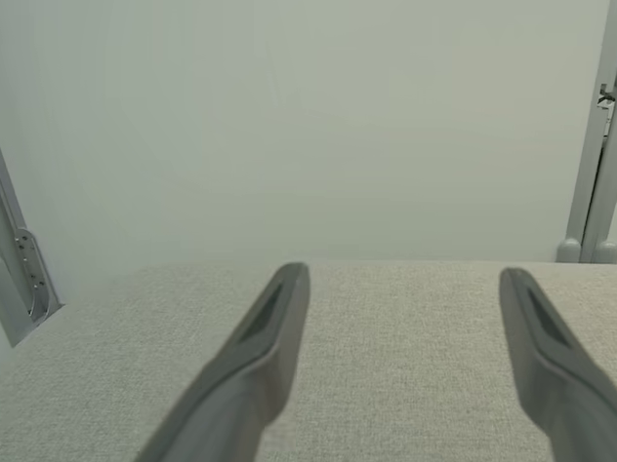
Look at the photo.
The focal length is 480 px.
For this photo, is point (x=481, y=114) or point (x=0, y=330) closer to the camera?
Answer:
Point (x=481, y=114), by the look of it.
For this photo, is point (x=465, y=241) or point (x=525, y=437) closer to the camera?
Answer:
Point (x=525, y=437), by the look of it.
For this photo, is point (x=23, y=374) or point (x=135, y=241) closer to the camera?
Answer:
Point (x=23, y=374), by the look of it.
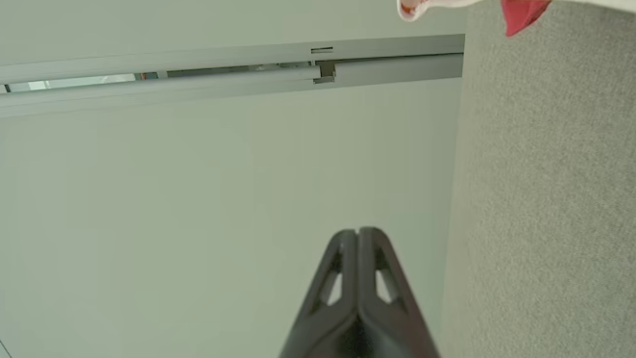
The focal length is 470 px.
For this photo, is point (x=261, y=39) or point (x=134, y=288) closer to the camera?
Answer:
Point (x=261, y=39), by the look of it.
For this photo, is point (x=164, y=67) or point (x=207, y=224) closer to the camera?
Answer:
Point (x=164, y=67), by the look of it.
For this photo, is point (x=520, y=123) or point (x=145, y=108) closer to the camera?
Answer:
Point (x=520, y=123), by the look of it.
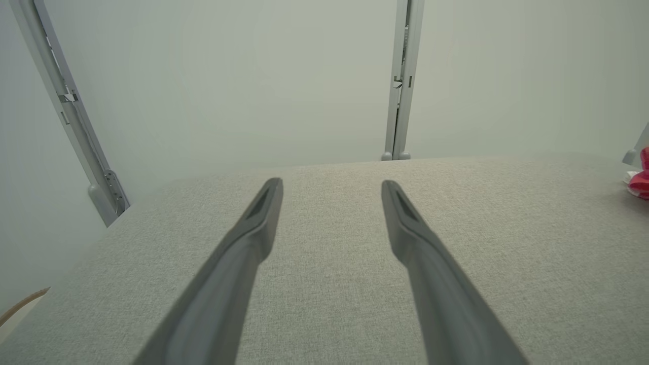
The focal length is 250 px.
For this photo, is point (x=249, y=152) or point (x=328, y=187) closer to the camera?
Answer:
Point (x=328, y=187), by the look of it.
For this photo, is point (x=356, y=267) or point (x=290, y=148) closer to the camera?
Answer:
Point (x=356, y=267), by the look of it.
